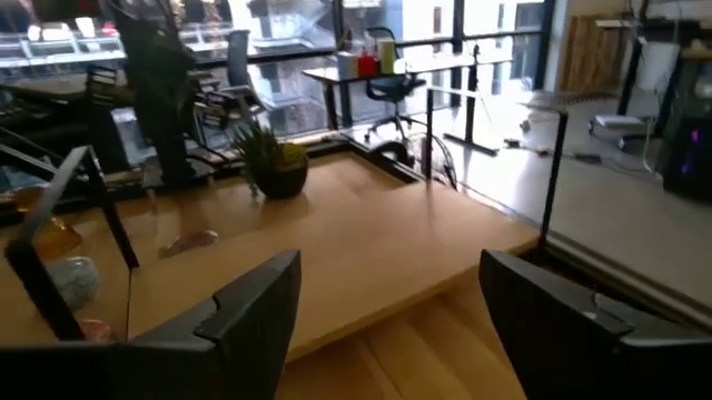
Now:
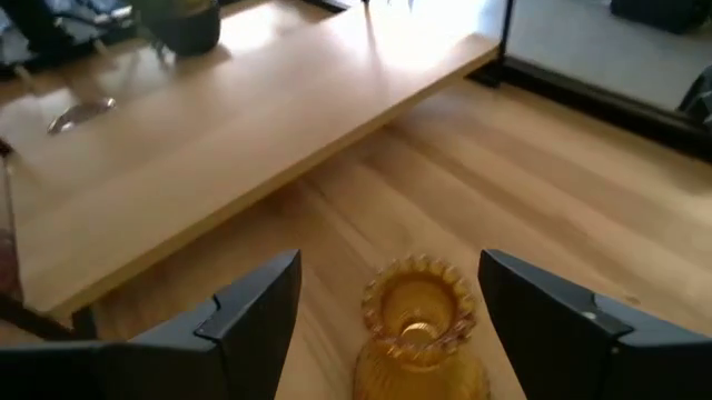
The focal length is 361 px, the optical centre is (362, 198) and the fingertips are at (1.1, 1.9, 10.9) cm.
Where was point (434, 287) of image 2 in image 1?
out of view
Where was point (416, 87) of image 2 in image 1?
[466, 264]
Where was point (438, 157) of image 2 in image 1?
[480, 330]
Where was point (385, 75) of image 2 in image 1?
[440, 248]
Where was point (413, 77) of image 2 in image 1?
[464, 254]
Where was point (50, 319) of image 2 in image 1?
out of view
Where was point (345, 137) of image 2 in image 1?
[402, 301]
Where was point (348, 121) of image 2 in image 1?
[407, 287]
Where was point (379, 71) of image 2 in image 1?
[436, 245]
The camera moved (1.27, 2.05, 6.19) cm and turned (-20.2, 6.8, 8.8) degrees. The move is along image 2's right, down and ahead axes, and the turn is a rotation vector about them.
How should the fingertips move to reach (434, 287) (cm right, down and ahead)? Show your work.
Match in image 1: out of view, so can't triangulate
Estimated depth ≈ 13.7 cm
Right of the camera = (x - centre x) · depth / focal length = (434 - 362) · 13.7 / 361 = 2.7 cm
Down from the camera = (y - centre y) · depth / focal length = (287 - 198) · 13.7 / 361 = 3.4 cm
Offset = (right, down, depth) - fingertips = (2.7, 3.4, 13.7) - (1.1, 1.9, 10.9) = (1.6, 1.5, 2.8) cm
Between the fingers? no
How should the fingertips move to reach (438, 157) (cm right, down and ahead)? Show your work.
Match in image 1: (480, 330)
Lens distortion: small, but the shift is too small to rely on once the turn is undone
Estimated depth ≈ 31.8 cm
Right of the camera = (x - centre x) · depth / focal length = (438 - 362) · 31.8 / 361 = 6.7 cm
Down from the camera = (y - centre y) · depth / focal length = (157 - 198) · 31.8 / 361 = -3.6 cm
Offset = (right, down, depth) - fingertips = (6.7, -3.6, 31.8) - (1.1, 1.9, 10.9) = (5.6, -5.5, 20.9) cm
Between the fingers? no
